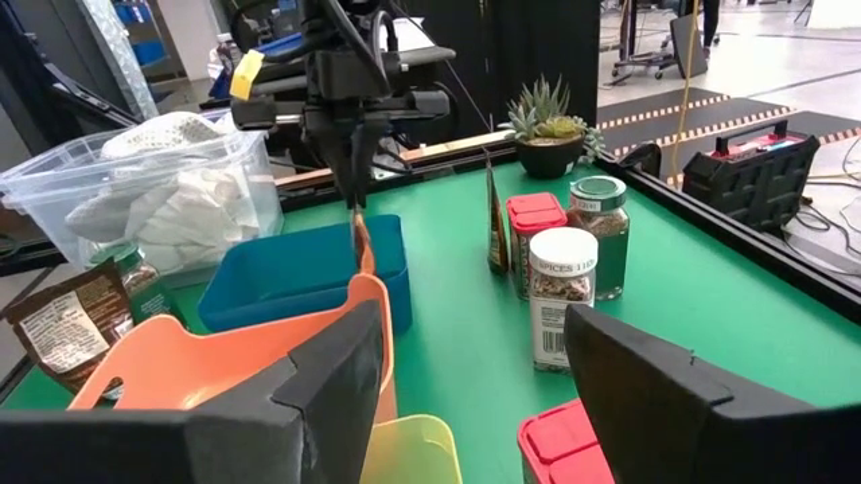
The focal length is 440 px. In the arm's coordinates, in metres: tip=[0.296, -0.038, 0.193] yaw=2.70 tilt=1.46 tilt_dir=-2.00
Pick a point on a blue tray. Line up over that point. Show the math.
Blue tray: pixel (289, 274)
Spot straight below the gripper: below the image
Error right in the image ≈ -0.198 m
Error up in the image ≈ 0.329 m
Image right, in the arm's axes = (cos(yaw), sin(yaw)) = (cos(2.70), sin(2.70)) = (-0.904, 0.427)
Image up, in the arm's axes = (-sin(yaw), cos(yaw)) = (-0.427, -0.904)
Move = error right · image right + error up · image up = -0.198 · (-0.904, 0.427) + 0.329 · (-0.427, -0.904) = (0.039, -0.382) m
Target = tip + move = (0.296, -0.038) + (0.039, -0.382) = (0.335, -0.420) m
Length of the move = √(0.039² + (-0.382)²) = 0.384 m
Lined up to begin with (within 0.02 m)? 0.384 ≥ 0.02, so no
